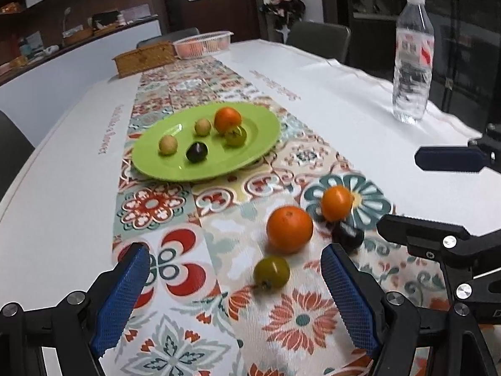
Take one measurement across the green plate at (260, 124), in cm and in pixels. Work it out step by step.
Real span ~ 21.0 cm
Opposite edges: (132, 159), (279, 124)
Span in pixels = sqrt((279 - 132)**2 + (159 - 124)**2) = 151 px
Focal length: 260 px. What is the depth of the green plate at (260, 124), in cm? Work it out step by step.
Depth = focal length * real span / span in pixels = 260 * 21.0 / 151 = 36.2 cm
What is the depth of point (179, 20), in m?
2.025
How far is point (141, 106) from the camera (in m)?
0.581
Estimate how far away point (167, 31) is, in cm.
190.2
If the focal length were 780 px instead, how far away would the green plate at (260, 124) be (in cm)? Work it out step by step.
Depth = focal length * real span / span in pixels = 780 * 21.0 / 151 = 108.5 cm
